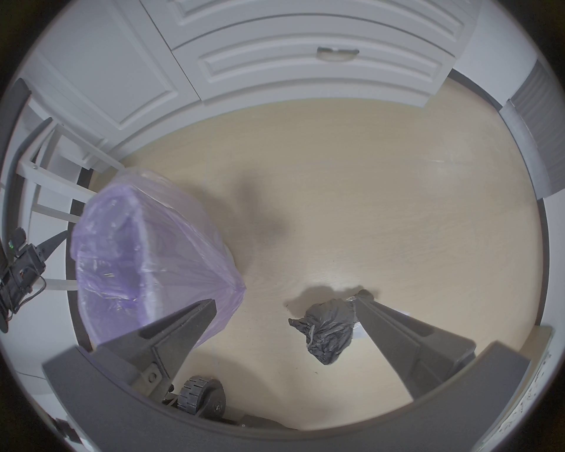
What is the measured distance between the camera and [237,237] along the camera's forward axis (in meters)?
0.347

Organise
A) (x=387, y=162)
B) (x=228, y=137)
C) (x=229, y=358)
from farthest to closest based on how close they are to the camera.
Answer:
1. (x=228, y=137)
2. (x=387, y=162)
3. (x=229, y=358)

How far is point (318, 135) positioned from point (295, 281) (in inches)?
14.75

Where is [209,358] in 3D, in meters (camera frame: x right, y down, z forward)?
(-0.188, 0.341, 0.295)

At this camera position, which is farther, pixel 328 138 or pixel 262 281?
pixel 328 138

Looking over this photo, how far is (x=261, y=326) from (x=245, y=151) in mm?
440

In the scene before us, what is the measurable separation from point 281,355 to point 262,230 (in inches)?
11.50

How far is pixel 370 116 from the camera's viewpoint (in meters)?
0.371

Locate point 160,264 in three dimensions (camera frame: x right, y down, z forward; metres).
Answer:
(-0.105, 0.032, 0.107)

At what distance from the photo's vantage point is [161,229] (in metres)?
0.123

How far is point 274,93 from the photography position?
37.6 cm

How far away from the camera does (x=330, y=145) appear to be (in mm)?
364

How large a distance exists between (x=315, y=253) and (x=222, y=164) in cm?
33.5

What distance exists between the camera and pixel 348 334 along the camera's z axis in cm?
19.8

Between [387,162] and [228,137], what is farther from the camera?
[228,137]

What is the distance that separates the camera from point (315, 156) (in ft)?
1.186

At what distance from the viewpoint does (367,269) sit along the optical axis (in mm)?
301

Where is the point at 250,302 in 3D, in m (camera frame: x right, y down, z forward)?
(-0.071, 0.169, 0.316)

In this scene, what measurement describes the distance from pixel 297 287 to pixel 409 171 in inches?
16.44

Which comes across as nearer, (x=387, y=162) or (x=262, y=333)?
(x=262, y=333)

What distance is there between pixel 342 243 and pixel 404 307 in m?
0.221

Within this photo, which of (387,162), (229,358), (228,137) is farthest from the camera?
(228,137)

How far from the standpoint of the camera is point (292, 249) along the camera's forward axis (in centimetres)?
32.7
